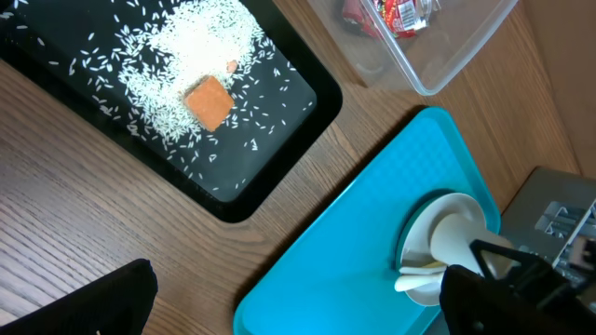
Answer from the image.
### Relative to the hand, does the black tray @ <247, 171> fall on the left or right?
Left

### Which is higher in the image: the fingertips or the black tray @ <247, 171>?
The black tray @ <247, 171>

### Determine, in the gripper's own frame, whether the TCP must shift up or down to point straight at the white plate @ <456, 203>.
Down

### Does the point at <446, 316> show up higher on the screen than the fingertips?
No

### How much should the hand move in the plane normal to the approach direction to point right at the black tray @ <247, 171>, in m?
0.057 m to the left / 0.080 m down

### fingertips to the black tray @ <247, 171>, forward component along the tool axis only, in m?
0.230 m

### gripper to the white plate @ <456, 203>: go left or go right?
Right

